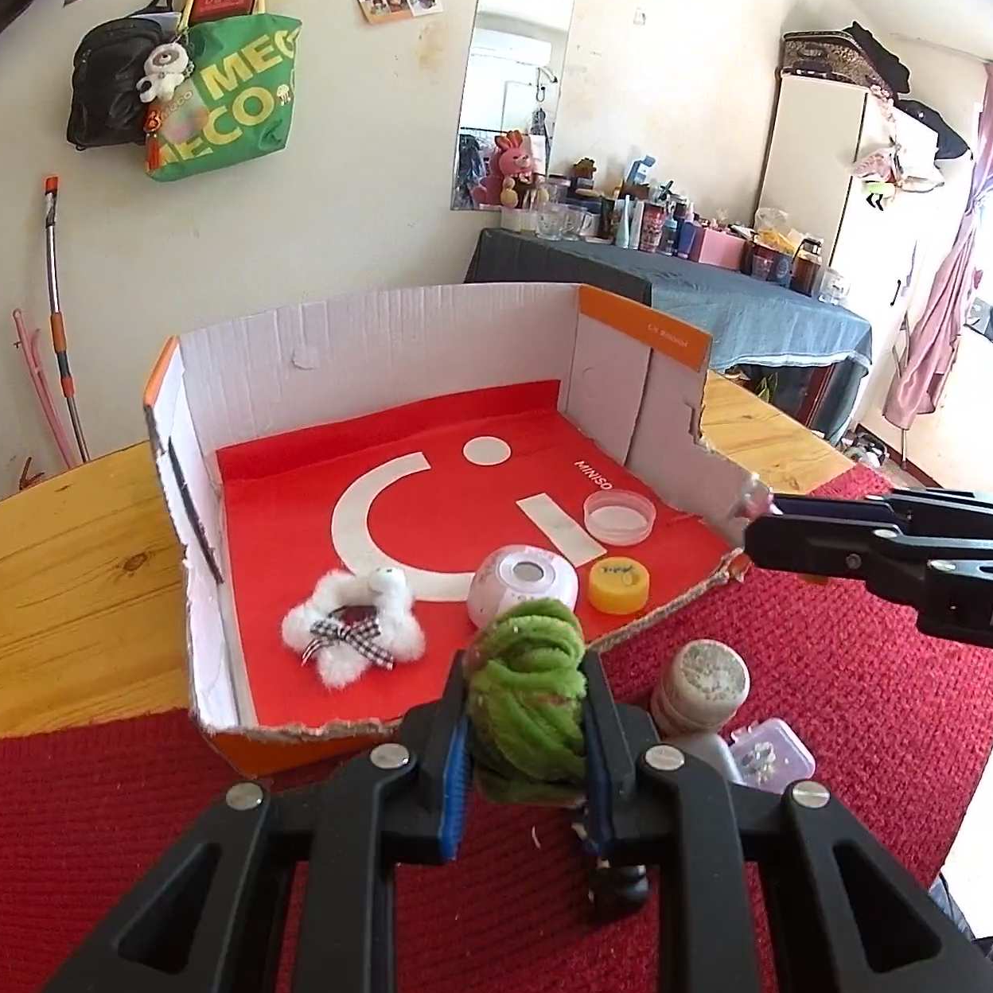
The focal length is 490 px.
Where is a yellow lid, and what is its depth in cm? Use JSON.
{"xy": [620, 581], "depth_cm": 22.5}
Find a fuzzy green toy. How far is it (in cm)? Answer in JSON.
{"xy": [527, 685], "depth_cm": 9.5}
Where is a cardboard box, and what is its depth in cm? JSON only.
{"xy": [262, 387], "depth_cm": 25.3}
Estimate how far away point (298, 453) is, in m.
0.29
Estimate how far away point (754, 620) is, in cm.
24.1
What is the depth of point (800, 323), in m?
1.05
